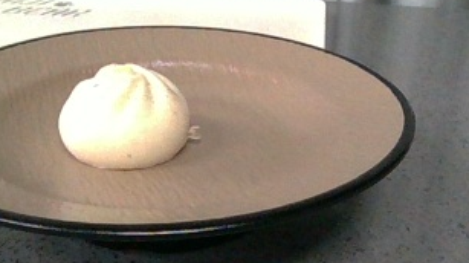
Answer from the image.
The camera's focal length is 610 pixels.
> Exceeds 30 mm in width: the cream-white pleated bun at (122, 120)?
yes
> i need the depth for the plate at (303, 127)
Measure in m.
0.296 m
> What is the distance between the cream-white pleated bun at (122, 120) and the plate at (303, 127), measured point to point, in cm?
9.1 cm
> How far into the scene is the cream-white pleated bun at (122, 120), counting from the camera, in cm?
25.1 cm
